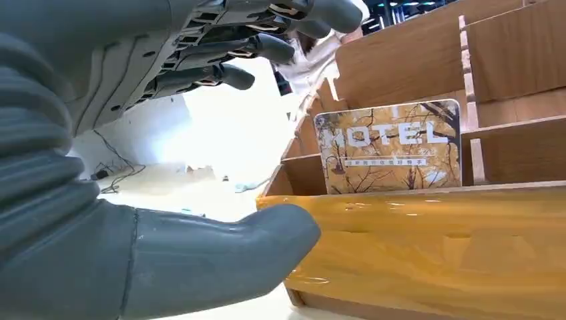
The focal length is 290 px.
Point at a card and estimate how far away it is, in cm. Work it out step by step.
Position in the image: (390, 147)
Edges: (319, 151), (459, 142)
Apparent size = √((459 − 319)² + (151 − 142)²) = 140 px
Physical size ≈ 5.3 cm
Depth = focal length × physical size / apparent size = 290 × 5.3 / 140 = 11.0 cm
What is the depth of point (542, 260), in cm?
9.2
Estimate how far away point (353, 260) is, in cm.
13.1
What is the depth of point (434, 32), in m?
0.230
